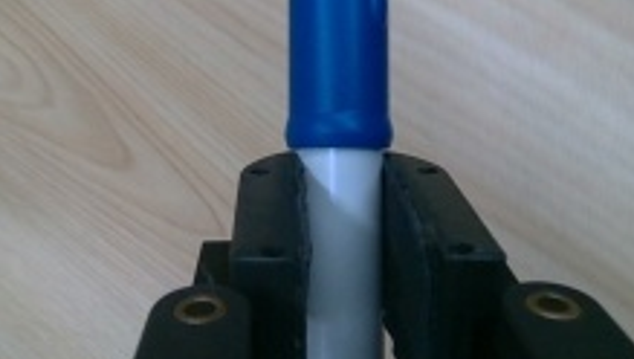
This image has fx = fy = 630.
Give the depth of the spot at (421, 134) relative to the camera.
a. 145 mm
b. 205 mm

b.

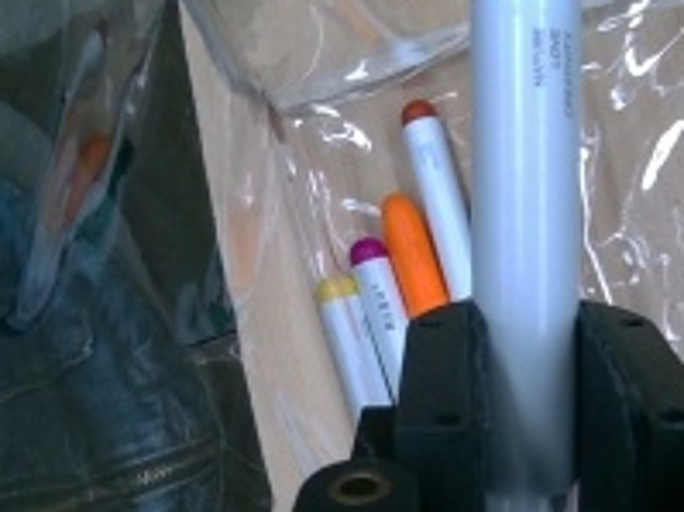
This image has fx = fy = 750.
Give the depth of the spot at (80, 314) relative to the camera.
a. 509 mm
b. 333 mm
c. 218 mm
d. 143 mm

b.

